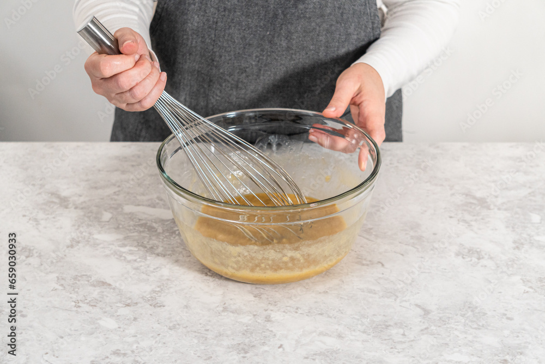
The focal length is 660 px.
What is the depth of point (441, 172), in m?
0.961
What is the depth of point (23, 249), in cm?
80.0
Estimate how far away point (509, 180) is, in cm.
93.0
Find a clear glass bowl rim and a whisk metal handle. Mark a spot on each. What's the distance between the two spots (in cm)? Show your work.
Clear glass bowl rim: at (289, 207), depth ~ 66.1 cm
Whisk metal handle: at (99, 37), depth ~ 66.9 cm
Offset across the image ~ 25.7 cm
Depth offset = 66.9 - 66.1 = 0.8 cm
Distance = sqrt(offset across the image**2 + depth offset**2) = sqrt(25.7**2 + 0.8**2) = 25.7 cm
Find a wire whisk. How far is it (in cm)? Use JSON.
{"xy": [213, 147], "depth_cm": 83.1}
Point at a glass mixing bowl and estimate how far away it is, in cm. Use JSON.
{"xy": [277, 226], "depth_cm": 69.2}
